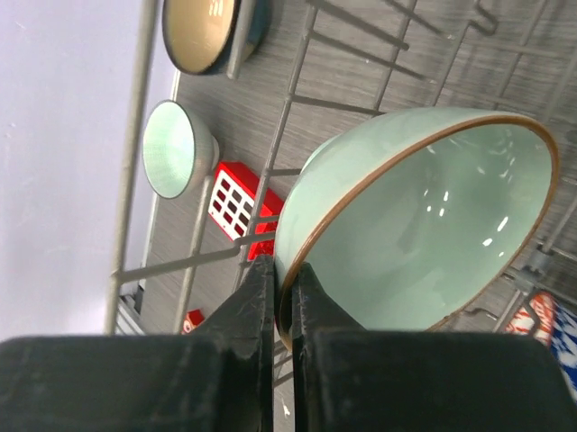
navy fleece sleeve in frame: No.
depth at the surface at <500, 236> (centimetres): 17
pale green bowl pixel: <421, 225>
